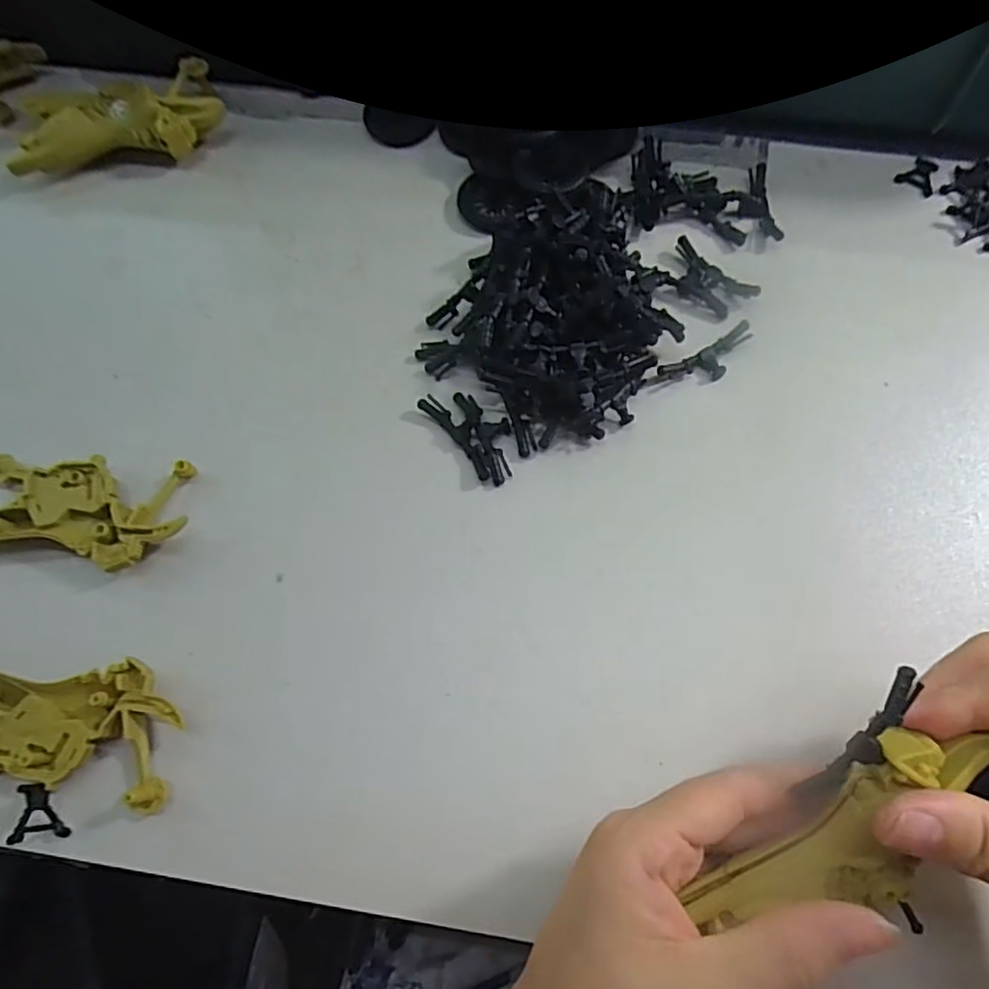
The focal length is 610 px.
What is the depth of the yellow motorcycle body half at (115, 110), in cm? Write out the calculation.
Edges: (5, 164), (226, 109)
True size ~ 11.9 cm
Apparent size = sqrt((226 - 5)**2 + (164 - 109)**2) = 228 px
Depth = focal length * true size / apparent size = 610 * 11.9 / 228 = 31.8 cm
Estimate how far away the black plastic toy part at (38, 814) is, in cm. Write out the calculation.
Edges: (9, 833), (71, 833)
True size ~ 2.2 cm
Apparent size = 71 - 9 = 62 px
Depth = focal length * true size / apparent size = 610 * 2.2 / 62 = 21.6 cm
